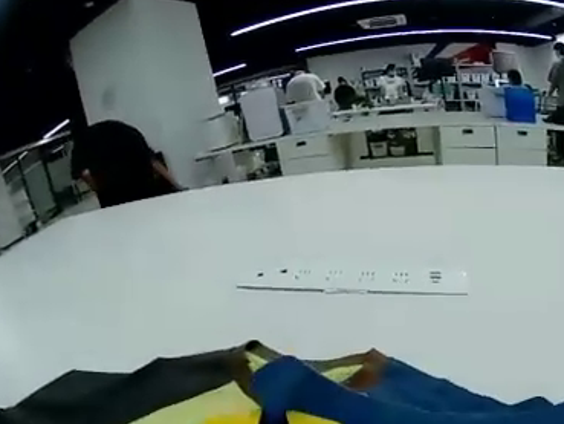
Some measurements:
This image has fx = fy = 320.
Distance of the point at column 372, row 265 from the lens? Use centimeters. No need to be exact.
That's 41cm.
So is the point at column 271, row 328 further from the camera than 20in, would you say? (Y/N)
N
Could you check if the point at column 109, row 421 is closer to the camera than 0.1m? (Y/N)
N
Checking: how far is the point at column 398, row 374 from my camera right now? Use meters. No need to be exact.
Looks like 0.23m.
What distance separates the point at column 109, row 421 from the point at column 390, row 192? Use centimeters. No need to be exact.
66cm
